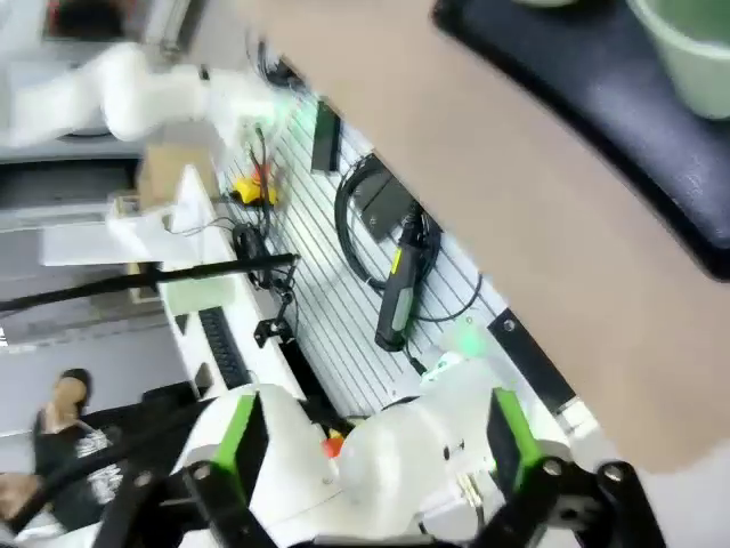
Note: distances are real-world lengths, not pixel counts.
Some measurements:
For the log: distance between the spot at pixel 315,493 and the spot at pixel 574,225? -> That's roughly 31.8 cm.
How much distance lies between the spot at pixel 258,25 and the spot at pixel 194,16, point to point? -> Around 348.8 cm, point to point.
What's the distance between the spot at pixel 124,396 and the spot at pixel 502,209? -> Looks like 286.7 cm.
